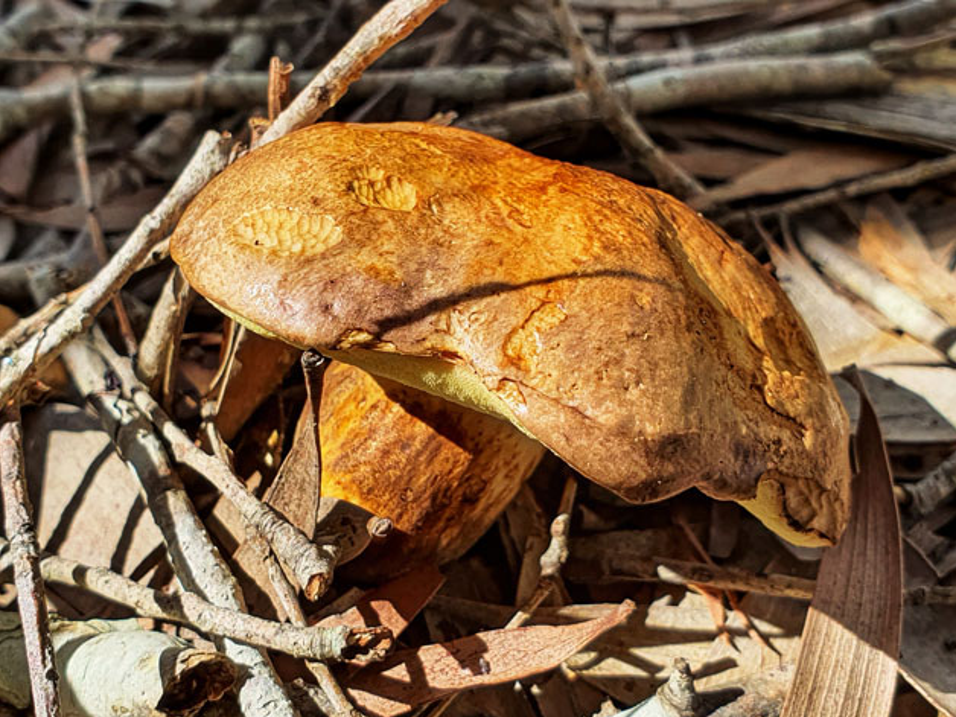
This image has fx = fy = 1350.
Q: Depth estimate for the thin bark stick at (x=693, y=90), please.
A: around 29.6 cm
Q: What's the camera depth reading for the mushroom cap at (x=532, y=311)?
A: around 17.6 cm
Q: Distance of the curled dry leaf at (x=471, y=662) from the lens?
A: around 20.4 cm
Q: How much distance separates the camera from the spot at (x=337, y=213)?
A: around 17.8 cm
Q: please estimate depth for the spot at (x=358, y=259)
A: around 17.4 cm
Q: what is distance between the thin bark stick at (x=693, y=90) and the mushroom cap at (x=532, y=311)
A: around 13.7 cm
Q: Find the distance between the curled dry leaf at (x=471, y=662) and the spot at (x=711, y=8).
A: around 19.9 cm
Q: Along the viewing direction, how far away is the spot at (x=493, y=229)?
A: around 18.1 cm
